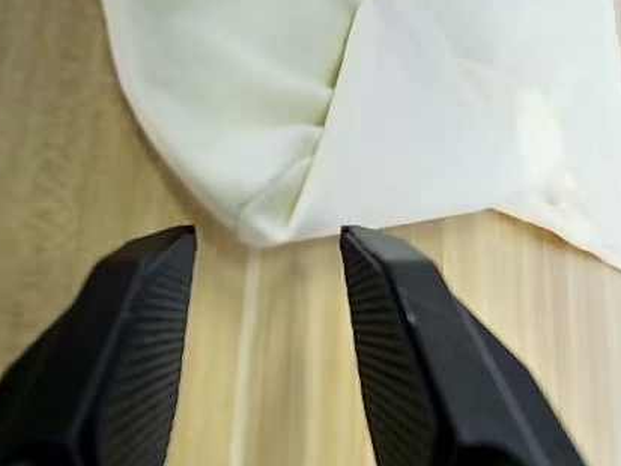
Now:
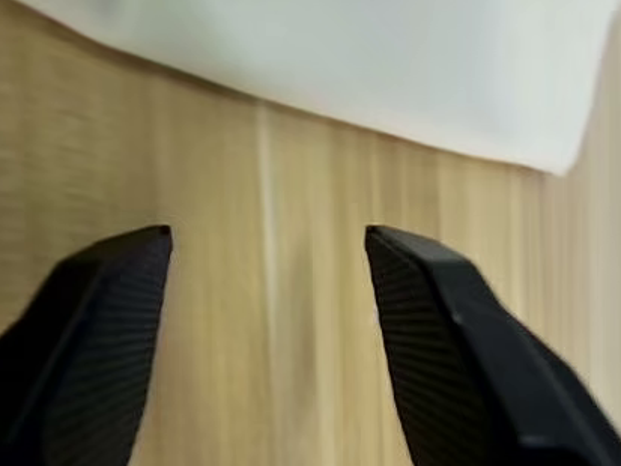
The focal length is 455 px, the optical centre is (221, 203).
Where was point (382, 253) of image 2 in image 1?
on the gripper
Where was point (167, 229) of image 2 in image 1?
on the gripper
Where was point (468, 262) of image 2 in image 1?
on the gripper
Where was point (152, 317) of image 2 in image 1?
on the gripper
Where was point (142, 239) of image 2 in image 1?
on the gripper
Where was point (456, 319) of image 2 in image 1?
on the gripper
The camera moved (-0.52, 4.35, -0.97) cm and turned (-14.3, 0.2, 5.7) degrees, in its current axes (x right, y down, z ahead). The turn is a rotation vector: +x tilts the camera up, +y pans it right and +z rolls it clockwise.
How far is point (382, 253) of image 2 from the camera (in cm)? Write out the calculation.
Same point in image 1: it moves with the camera, so can't triangulate
Estimated depth ≈ 8.5 cm
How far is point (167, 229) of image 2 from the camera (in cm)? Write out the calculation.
Same point in image 1: it moves with the camera, so can't triangulate
Estimated depth ≈ 10.2 cm
